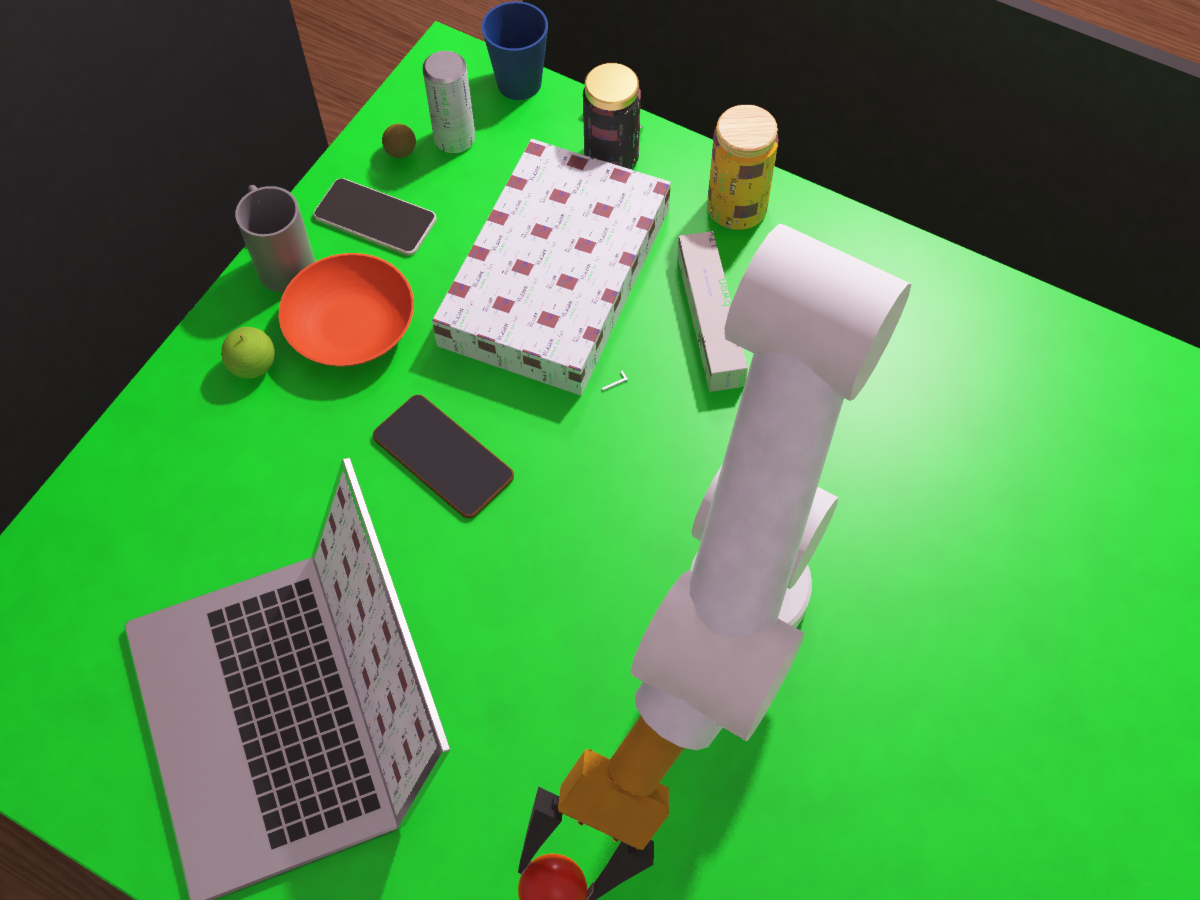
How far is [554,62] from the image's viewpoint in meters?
2.220

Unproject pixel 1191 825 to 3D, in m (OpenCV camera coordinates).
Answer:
(0.582, 0.370, 1.385)

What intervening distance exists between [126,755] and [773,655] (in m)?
0.719

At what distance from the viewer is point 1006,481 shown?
5.138 ft

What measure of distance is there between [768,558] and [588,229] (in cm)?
69.9

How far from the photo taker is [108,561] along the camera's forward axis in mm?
1527

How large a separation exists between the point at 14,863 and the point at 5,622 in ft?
2.293

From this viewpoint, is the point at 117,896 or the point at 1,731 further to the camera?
the point at 117,896

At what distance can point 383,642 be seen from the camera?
133.4 cm

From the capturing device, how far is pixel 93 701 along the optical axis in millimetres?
1453

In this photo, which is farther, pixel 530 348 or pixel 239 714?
pixel 530 348

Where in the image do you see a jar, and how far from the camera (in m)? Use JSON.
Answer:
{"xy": [742, 166], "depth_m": 1.621}

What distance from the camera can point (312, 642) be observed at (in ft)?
4.816

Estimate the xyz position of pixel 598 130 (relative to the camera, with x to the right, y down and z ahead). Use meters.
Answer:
(-0.002, -0.386, 1.698)

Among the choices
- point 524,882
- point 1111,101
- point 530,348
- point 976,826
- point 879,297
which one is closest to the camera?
point 879,297

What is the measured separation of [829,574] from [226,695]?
25.40 inches

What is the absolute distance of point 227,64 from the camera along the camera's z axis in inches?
78.69

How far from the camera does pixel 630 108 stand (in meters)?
1.673

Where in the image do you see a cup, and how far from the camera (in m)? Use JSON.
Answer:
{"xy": [514, 33], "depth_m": 1.814}
